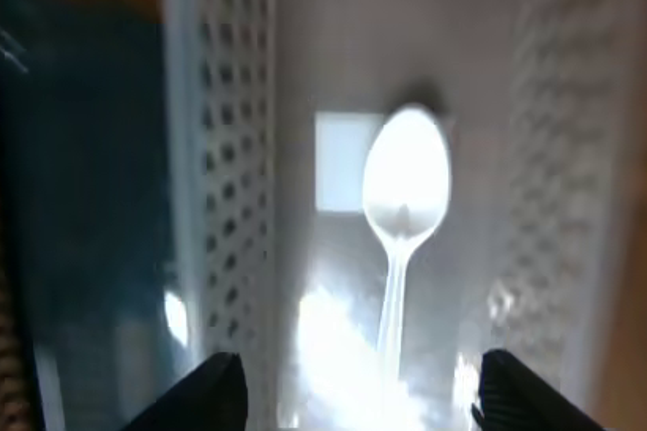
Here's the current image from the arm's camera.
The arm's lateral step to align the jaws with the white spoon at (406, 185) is 23 mm right.
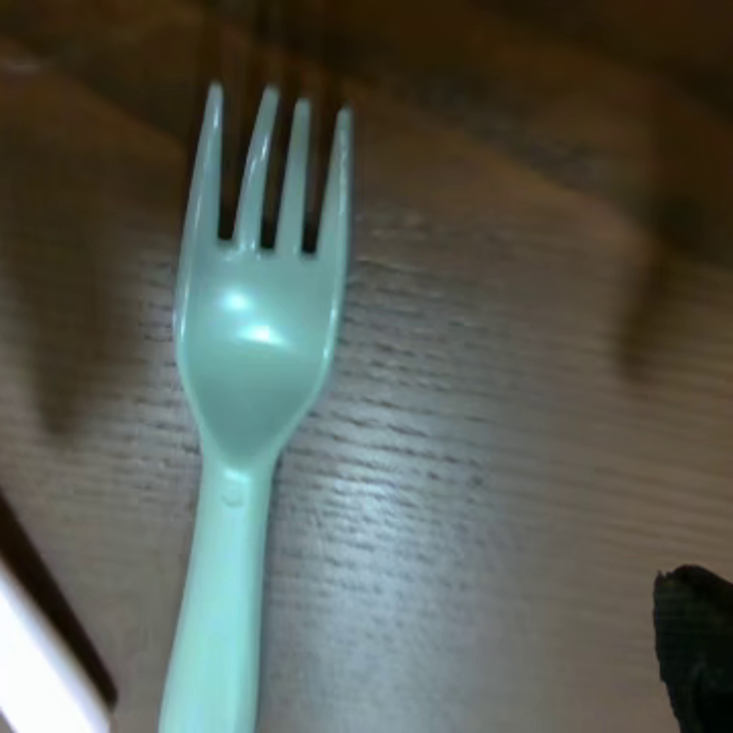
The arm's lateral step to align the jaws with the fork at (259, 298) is 11 mm left.
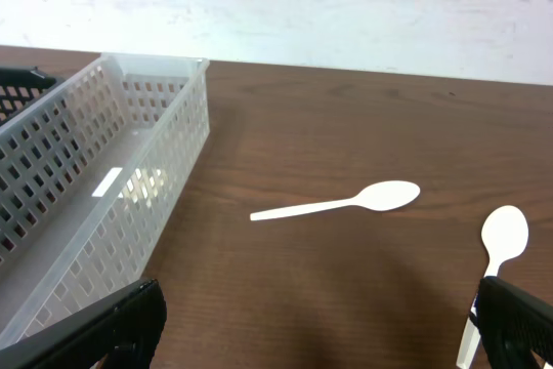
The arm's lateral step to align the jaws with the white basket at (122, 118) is 227 mm left.
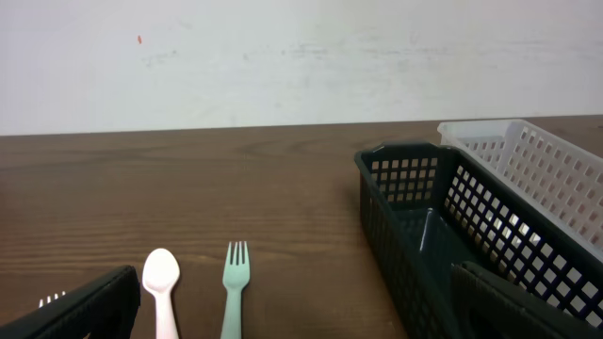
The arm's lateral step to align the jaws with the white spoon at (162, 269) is 139 mm left.
